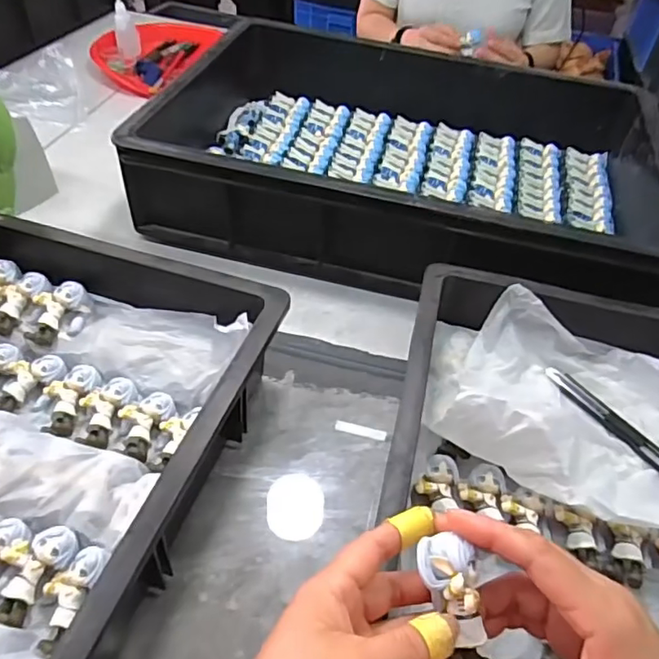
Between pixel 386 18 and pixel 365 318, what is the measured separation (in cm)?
86.6

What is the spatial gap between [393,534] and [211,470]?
207 millimetres

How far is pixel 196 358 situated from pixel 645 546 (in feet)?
1.252

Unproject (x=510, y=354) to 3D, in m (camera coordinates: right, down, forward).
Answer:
(0.165, 0.023, 0.505)

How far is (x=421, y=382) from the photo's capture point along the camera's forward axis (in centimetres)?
41.1

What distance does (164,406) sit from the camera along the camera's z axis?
45.1 centimetres

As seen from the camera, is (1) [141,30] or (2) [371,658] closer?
(2) [371,658]

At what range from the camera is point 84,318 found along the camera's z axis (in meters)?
0.509

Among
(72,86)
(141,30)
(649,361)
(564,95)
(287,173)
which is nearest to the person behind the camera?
(649,361)

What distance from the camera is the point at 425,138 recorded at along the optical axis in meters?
0.813

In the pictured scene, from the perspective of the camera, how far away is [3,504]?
39.3 centimetres

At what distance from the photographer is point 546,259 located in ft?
1.840

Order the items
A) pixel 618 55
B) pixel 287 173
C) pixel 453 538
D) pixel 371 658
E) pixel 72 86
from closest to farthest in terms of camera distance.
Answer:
pixel 371 658 → pixel 453 538 → pixel 287 173 → pixel 72 86 → pixel 618 55

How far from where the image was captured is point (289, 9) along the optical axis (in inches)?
90.27

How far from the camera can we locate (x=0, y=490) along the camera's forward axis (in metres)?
0.396

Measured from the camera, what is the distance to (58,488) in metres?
0.397

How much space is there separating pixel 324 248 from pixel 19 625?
0.413 metres

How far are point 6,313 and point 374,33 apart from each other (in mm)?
1006

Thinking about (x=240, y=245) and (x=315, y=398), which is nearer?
(x=315, y=398)

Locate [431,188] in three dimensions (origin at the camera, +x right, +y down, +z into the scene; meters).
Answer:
(0.132, -0.181, 0.726)

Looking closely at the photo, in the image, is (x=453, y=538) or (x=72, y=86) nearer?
(x=453, y=538)

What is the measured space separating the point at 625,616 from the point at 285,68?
0.821 metres

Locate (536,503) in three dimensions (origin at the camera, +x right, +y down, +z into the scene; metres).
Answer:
(0.156, 0.132, 0.415)
